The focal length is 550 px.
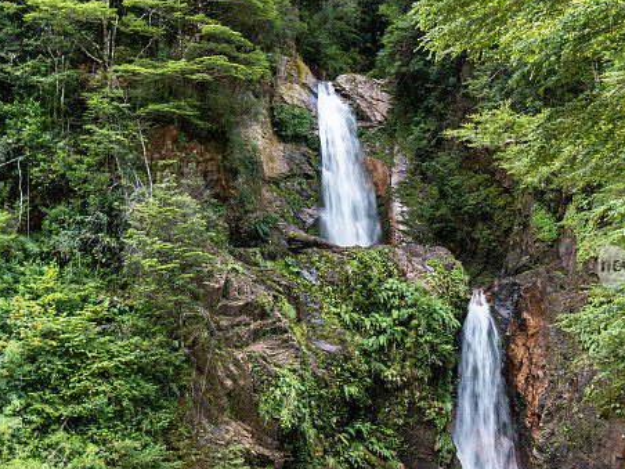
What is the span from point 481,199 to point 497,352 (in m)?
5.23

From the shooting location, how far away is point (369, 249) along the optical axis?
1615cm

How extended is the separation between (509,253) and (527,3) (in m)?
13.2

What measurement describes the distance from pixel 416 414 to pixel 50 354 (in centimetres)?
893

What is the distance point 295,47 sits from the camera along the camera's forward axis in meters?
21.4

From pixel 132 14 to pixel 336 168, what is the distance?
799 centimetres

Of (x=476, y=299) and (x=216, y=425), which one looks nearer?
(x=216, y=425)

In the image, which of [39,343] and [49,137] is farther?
[49,137]

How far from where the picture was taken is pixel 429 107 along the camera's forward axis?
21193 millimetres

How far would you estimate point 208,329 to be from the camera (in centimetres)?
994

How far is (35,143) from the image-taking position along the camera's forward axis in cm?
1246

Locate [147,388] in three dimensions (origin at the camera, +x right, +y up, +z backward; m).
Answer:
(-2.64, -2.49, -9.01)

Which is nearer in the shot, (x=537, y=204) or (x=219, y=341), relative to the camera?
(x=219, y=341)

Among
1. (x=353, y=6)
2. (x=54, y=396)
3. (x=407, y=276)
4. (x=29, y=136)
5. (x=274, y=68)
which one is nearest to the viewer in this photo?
(x=54, y=396)

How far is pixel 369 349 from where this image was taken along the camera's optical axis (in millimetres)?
13813

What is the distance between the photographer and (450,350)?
14.9 metres

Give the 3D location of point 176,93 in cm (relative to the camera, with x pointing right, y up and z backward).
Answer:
(-312, 324, -1332)

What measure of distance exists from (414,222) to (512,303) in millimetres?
4421

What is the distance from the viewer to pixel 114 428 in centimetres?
862

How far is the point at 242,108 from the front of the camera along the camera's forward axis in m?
14.9

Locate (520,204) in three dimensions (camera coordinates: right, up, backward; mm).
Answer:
(6705, 959, -17432)

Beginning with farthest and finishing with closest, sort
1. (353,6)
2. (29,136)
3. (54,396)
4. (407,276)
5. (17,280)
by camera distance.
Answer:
(353,6)
(407,276)
(29,136)
(17,280)
(54,396)

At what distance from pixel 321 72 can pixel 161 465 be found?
1734 cm
